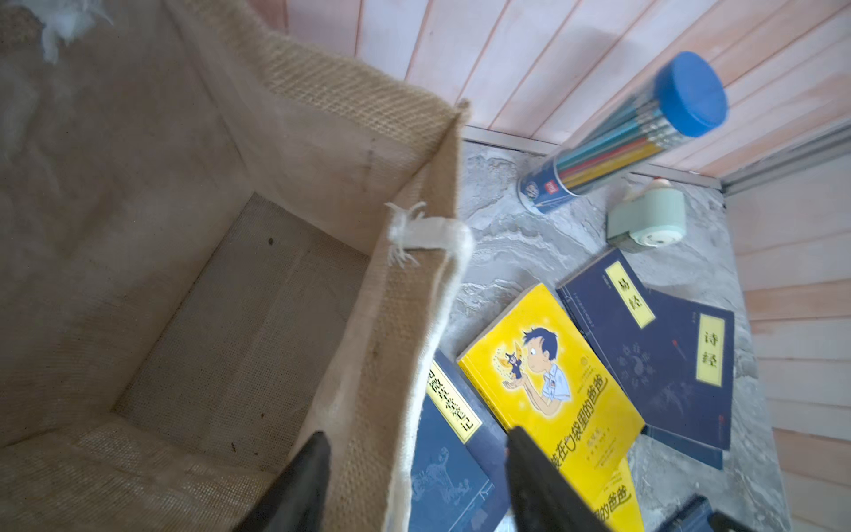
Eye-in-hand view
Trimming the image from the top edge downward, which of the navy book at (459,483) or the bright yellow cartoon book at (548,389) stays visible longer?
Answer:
The navy book.
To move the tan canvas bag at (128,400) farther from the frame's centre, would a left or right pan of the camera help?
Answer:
Right.
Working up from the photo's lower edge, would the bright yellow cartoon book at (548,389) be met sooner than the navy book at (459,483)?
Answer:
No.
